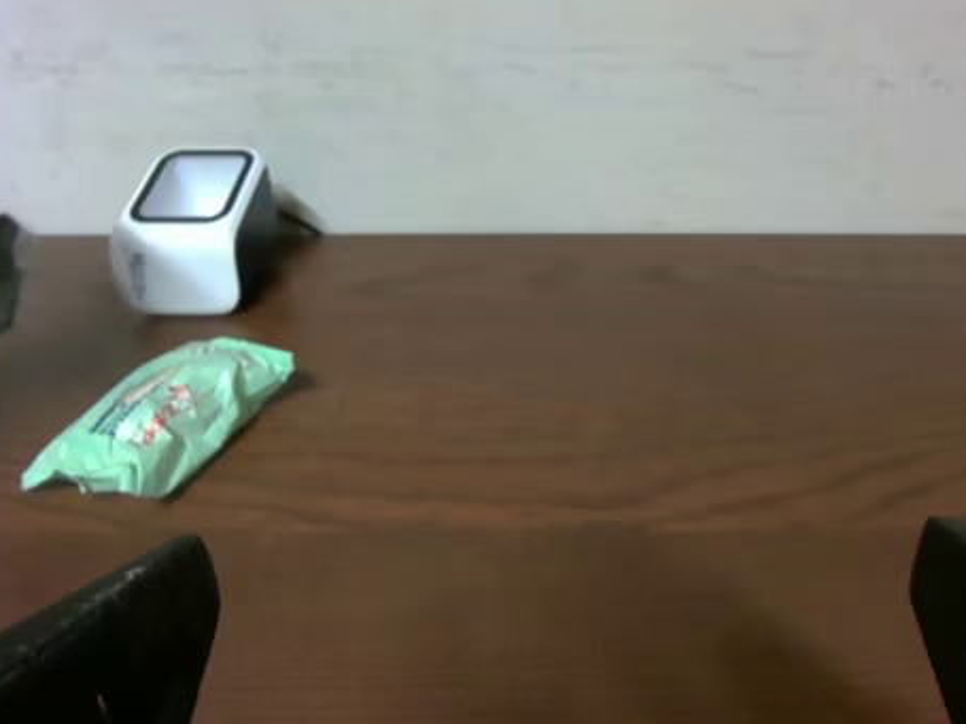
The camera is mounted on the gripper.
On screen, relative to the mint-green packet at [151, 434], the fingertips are lower.
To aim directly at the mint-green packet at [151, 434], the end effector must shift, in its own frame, down.
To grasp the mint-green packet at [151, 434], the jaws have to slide left.
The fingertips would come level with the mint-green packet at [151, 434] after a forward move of 0.207 m.
